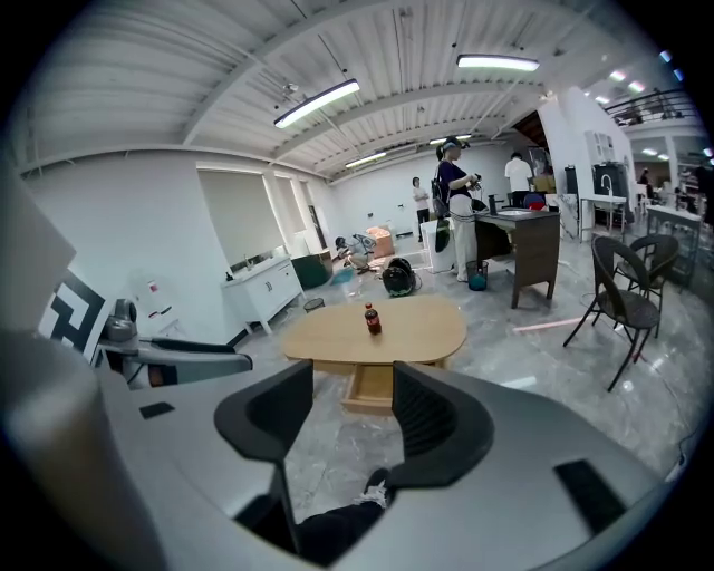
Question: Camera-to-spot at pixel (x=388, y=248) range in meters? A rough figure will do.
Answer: 3.8 m

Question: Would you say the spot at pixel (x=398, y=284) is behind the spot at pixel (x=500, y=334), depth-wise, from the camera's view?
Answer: yes

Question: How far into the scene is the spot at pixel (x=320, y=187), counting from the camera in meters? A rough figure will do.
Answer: 5.1 m

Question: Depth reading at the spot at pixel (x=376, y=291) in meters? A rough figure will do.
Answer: 2.3 m

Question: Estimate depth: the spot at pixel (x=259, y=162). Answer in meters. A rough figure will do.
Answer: 2.7 m

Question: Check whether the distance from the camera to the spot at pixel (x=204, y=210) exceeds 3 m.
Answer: no

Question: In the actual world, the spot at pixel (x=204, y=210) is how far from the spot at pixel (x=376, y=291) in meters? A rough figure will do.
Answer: 2.6 m

